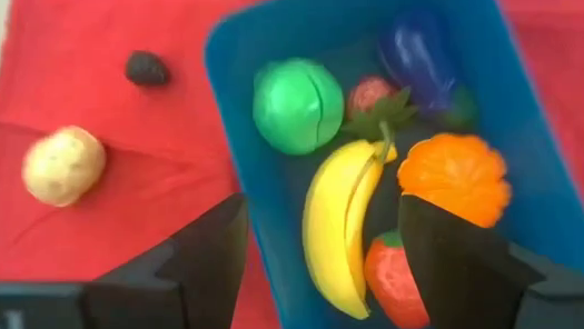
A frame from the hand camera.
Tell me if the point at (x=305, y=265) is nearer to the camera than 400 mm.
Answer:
Yes.
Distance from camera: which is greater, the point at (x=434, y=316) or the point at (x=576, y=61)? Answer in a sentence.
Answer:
Measured from the camera, the farther of the point at (x=434, y=316) and the point at (x=576, y=61) is the point at (x=576, y=61).
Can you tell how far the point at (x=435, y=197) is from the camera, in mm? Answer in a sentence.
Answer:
Judging by eye, the point at (x=435, y=197) is 174 mm from the camera.
